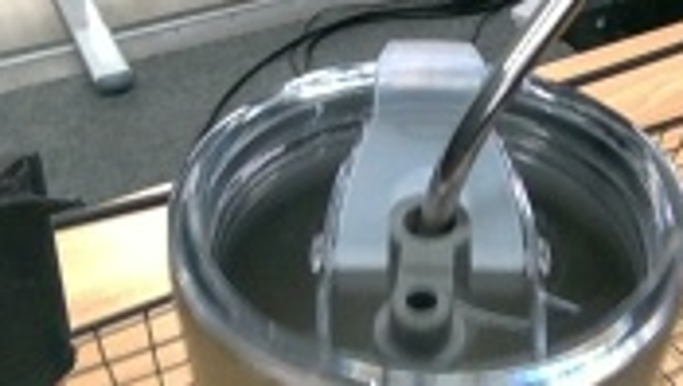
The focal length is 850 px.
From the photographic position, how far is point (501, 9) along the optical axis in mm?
1778

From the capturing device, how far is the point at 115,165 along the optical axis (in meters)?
1.41

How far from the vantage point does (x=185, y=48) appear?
1674 mm

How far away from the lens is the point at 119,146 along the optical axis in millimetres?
1444

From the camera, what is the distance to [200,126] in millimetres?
1487

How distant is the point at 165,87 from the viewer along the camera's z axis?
5.165ft

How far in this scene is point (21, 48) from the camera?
1.65 m

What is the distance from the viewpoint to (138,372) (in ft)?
1.05

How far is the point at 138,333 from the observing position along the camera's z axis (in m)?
0.34
